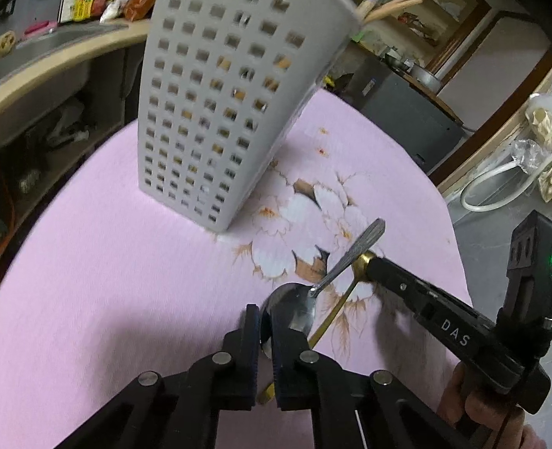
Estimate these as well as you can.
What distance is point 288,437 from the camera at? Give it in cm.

about 9.2 centimeters

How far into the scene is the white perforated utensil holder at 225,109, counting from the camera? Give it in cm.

about 8.4 centimeters

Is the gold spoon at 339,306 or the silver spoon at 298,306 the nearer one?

the silver spoon

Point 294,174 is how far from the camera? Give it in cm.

about 20.8 centimeters

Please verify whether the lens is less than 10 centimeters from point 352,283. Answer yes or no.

no

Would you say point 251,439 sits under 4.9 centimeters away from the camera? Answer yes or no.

no

